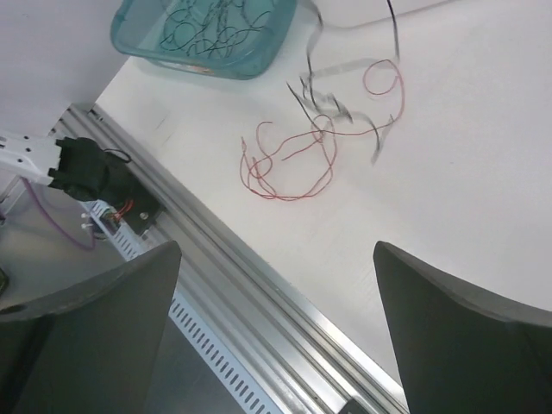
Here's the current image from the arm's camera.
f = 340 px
What's the depth to point (117, 215)? Tell me briefly.

Point (117, 215) lies at roughly 63.3 cm from the camera.

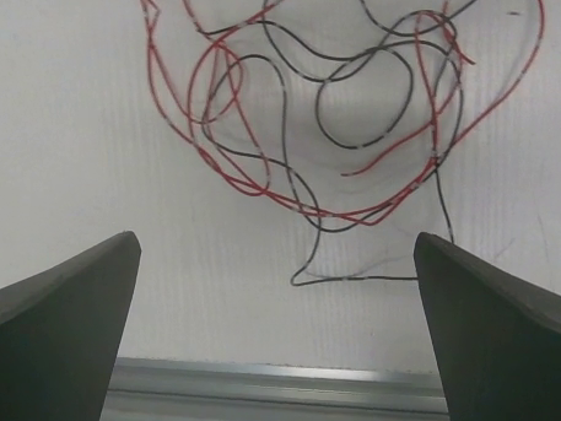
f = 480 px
What's the depth to point (282, 346)? Tell me briefly.

Point (282, 346) lies at roughly 27.9 cm from the camera.

